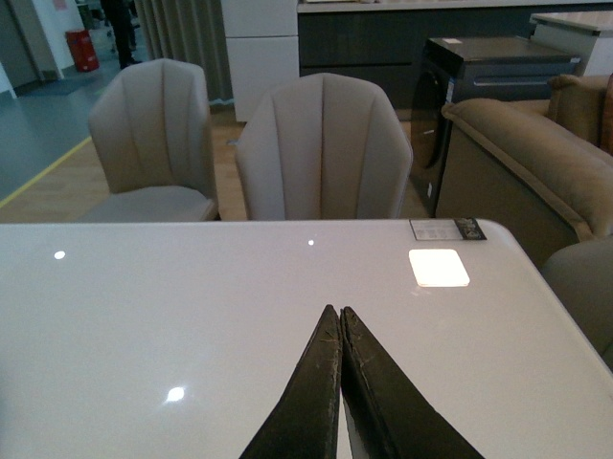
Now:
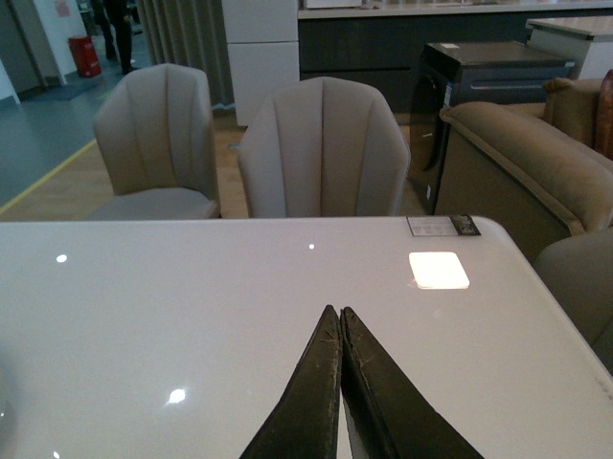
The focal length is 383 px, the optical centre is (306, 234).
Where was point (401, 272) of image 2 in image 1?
[404, 275]
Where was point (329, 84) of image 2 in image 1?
[329, 80]
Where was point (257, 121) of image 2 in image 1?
[255, 118]
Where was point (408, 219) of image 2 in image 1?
[411, 222]
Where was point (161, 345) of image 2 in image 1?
[154, 355]
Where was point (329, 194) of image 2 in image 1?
[330, 193]
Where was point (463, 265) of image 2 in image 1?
[467, 270]
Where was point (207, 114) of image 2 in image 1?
[204, 110]
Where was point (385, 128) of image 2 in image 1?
[387, 126]
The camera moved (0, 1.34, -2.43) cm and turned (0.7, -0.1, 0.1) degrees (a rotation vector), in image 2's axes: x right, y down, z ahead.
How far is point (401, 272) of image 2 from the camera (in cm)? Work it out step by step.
Same point in image 1: (404, 275)
Lens distortion: small
With the camera's turn undone = (404, 275) rotated by (-0.7, 0.1, -0.1) degrees = (405, 280)
Parallax in y = 280 − 272 = 8 px, too small to triangulate
Estimated depth ≈ 67.5 cm
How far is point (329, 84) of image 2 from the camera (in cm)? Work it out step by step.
Same point in image 1: (329, 80)
Lens distortion: small
With the camera's turn undone = (329, 80) rotated by (-0.7, 0.1, -0.1) degrees = (329, 85)
Parallax in y = 85 − 84 = 1 px, too small to triangulate
Estimated depth ≈ 100.3 cm
